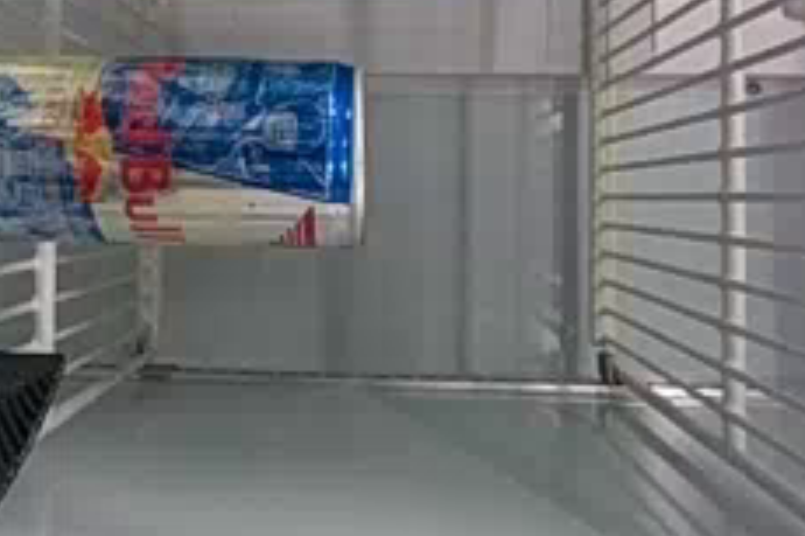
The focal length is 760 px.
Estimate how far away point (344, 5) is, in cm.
48.7
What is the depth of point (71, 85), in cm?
20.0
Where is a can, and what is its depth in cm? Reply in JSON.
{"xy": [71, 148], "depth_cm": 19.5}
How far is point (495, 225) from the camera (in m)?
0.490
